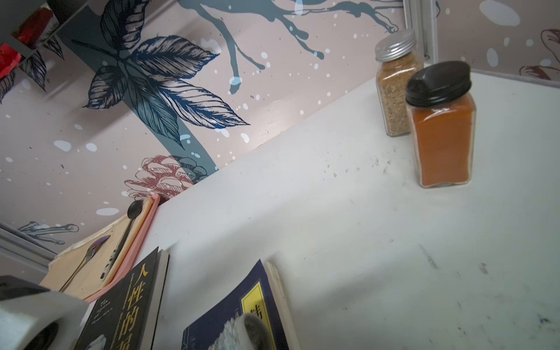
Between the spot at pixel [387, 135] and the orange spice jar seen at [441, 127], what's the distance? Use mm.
It comes to 106 mm.
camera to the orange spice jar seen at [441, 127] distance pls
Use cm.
Around 14.6 cm.
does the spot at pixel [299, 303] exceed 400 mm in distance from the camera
nope
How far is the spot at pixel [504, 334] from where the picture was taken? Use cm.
It's 12.0 cm away.
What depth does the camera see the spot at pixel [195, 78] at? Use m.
Maybe 0.425 m.
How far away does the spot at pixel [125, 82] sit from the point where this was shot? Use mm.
Depth: 417 mm.
